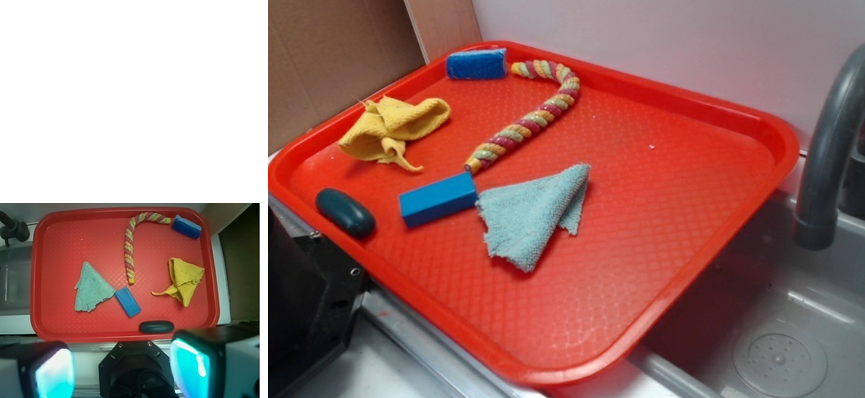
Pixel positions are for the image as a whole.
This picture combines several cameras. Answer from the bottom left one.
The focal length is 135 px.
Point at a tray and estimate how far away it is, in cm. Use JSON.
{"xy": [57, 264], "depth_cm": 29.5}
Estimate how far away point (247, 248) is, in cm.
24.0
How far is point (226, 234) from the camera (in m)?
0.29
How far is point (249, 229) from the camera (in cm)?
22.5
